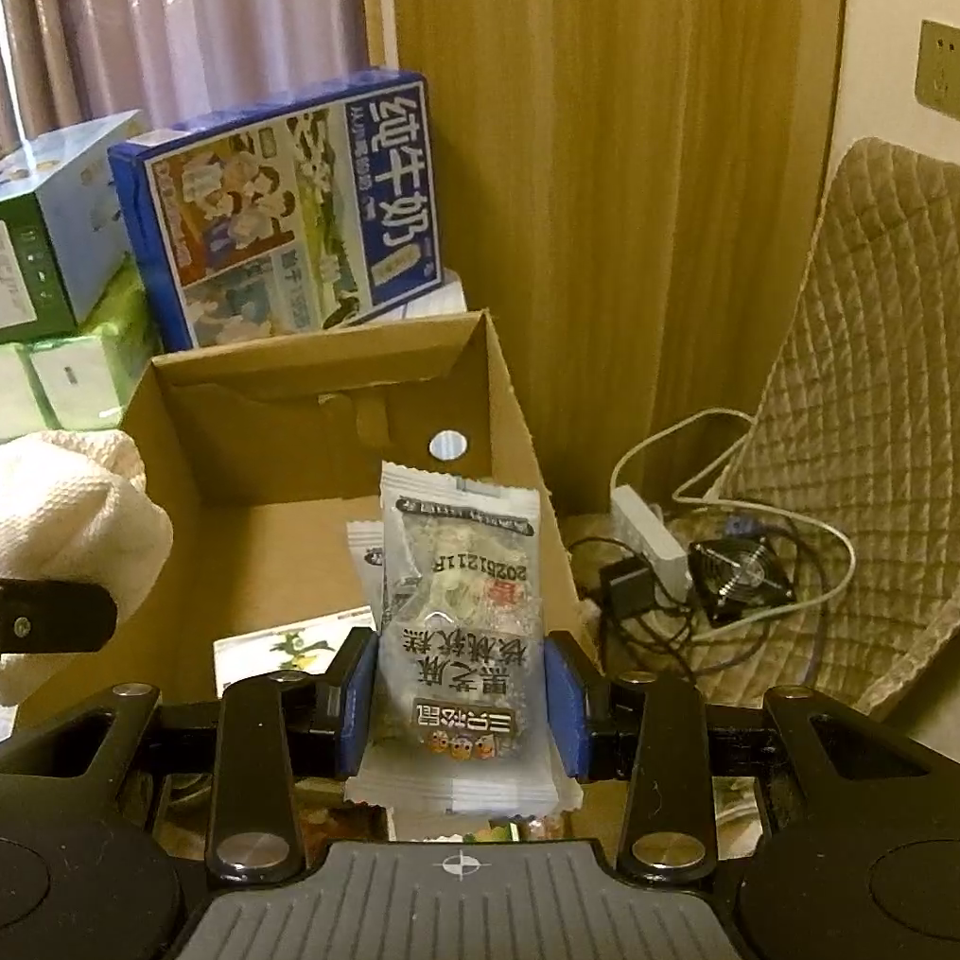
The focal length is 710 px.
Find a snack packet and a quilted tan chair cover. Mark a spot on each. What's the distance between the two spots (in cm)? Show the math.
Snack packet: at (459, 660), depth ≈ 13.5 cm
Quilted tan chair cover: at (952, 362), depth ≈ 50.1 cm
Gap across the image ≈ 44.7 cm
Depth gap = 50.1 − 13.5 = 36.6 cm
Distance = √(gap across the image² + depth gap²) = √(44.7² + 36.6²) = 57.8 cm
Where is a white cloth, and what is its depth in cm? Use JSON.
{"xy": [70, 511], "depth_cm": 15.0}
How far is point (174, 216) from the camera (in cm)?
48.6
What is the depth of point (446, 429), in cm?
46.1
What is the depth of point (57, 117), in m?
1.20
